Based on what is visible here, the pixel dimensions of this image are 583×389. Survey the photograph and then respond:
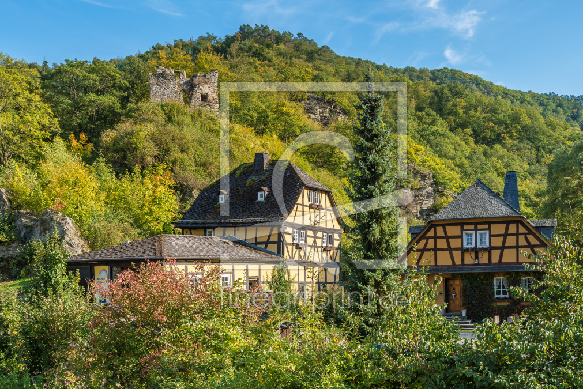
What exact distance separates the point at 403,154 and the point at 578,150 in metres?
13.8

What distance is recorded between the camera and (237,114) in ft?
150

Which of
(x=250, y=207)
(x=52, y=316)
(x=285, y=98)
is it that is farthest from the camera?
(x=285, y=98)

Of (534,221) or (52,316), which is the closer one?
(52,316)

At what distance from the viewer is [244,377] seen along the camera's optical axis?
5953 mm

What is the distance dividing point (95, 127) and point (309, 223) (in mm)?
28156

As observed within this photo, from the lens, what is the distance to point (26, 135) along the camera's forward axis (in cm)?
3236

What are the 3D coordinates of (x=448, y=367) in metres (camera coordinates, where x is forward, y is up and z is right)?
(5.08, -2.05, 1.86)

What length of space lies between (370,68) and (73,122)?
3500cm

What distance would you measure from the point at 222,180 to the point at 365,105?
12.7 meters

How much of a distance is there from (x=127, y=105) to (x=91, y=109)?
340 centimetres

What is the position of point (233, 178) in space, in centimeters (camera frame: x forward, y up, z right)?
(2687, 95, -349)

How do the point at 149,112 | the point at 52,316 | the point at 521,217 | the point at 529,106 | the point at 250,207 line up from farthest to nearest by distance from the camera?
the point at 529,106, the point at 149,112, the point at 250,207, the point at 521,217, the point at 52,316

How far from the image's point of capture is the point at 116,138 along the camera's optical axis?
3555cm

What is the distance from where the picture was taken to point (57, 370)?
856 centimetres

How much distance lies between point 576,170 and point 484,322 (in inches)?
962

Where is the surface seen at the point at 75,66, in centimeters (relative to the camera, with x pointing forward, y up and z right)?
(4532, 1292, -2170)

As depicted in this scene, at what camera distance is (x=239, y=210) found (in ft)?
79.3

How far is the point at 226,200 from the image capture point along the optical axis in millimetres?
25246

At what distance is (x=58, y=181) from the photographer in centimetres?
2477

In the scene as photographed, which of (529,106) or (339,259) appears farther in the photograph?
(529,106)

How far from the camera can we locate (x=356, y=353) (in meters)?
5.89

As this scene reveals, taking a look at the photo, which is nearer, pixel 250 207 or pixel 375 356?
pixel 375 356
